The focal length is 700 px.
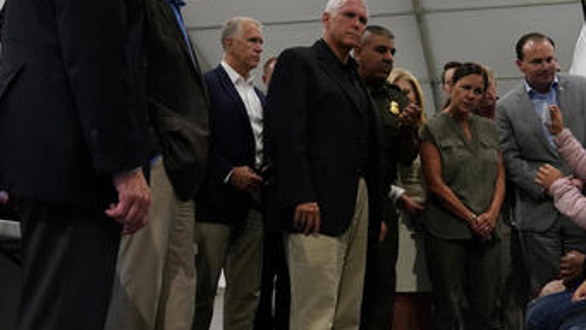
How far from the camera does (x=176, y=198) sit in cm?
216

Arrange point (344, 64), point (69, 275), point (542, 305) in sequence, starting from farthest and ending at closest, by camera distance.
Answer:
point (344, 64) > point (542, 305) > point (69, 275)

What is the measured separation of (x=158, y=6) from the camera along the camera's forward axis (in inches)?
84.0

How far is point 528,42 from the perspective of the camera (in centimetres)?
328

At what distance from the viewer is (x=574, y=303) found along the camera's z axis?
5.51ft

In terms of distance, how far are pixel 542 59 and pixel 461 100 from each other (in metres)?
0.45

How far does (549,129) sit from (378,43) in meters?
0.90

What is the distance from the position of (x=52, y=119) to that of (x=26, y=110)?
5 centimetres

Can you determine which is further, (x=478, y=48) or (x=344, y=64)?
(x=478, y=48)

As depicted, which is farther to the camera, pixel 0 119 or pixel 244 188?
pixel 244 188

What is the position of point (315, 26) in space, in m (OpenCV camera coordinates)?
(0.25, -1.52, 7.67)

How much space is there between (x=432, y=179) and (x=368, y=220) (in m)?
0.75

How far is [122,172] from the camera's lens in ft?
4.35

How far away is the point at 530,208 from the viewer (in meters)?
3.05

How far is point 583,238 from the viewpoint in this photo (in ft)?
9.51

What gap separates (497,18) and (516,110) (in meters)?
4.47

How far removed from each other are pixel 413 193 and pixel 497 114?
1.87ft

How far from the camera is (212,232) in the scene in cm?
273

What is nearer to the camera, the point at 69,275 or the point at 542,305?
the point at 69,275

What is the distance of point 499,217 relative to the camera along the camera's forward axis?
3223 millimetres

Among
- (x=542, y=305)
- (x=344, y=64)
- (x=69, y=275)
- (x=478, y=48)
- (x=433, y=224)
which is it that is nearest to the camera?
(x=69, y=275)

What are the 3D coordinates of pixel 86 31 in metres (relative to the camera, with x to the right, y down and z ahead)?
(-0.37, -0.24, 1.31)

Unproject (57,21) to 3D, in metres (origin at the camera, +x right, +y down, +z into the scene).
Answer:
(-0.43, -0.26, 1.33)
